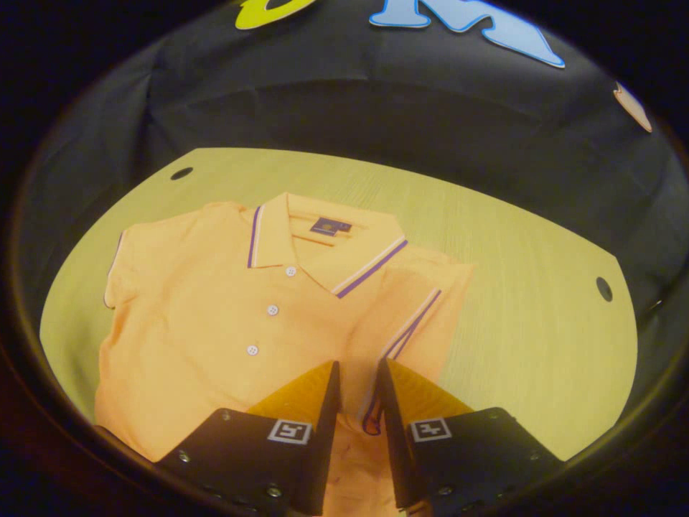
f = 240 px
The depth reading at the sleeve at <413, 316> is 16 cm.
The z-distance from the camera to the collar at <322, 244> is 23 cm.
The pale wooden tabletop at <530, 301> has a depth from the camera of 19 cm.
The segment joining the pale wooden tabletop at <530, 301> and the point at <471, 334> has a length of 10 cm.
